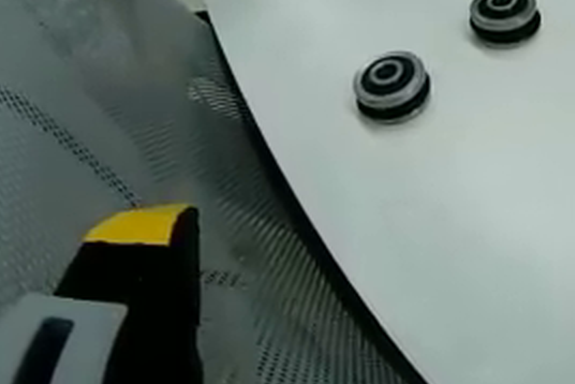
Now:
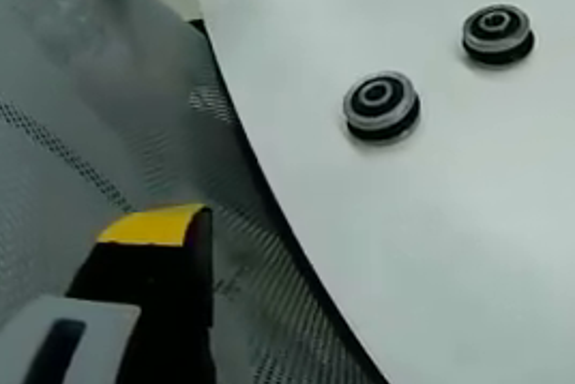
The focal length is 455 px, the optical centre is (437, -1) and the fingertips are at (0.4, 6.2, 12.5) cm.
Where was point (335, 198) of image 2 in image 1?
[348, 179]
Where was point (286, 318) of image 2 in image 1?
[296, 308]
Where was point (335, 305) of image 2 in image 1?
[355, 291]
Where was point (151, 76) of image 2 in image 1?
[152, 68]
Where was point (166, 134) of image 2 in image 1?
[168, 126]
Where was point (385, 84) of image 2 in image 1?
[395, 63]
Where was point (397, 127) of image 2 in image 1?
[407, 106]
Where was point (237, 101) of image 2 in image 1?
[242, 88]
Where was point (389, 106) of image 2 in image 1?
[399, 85]
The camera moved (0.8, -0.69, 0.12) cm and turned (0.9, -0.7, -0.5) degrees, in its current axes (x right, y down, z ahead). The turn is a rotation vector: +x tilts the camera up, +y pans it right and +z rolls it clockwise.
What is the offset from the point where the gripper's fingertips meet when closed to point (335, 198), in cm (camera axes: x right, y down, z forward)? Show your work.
In image 1: (348, 179)
Lens distortion: too large to triangulate
Depth ≈ 21.3 cm
Right of the camera ≈ -5.2 cm
Down from the camera ≈ 10.2 cm
From the fingertips = (right, down, depth) - fingertips = (-5.2, 10.2, 21.3) - (0.4, 6.2, 12.5) = (-5.6, 4.0, 8.8) cm
Is that point where the fingertips would close? no
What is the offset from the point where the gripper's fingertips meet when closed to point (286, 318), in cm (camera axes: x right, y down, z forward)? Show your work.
In image 1: (296, 308)
Lens distortion: too large to triangulate
Depth ≈ 16.6 cm
Right of the camera ≈ -7.1 cm
Down from the camera ≈ 15.0 cm
From the fingertips = (right, down, depth) - fingertips = (-7.1, 15.0, 16.6) - (0.4, 6.2, 12.5) = (-7.5, 8.8, 4.1) cm
Is that point where the fingertips would close? no
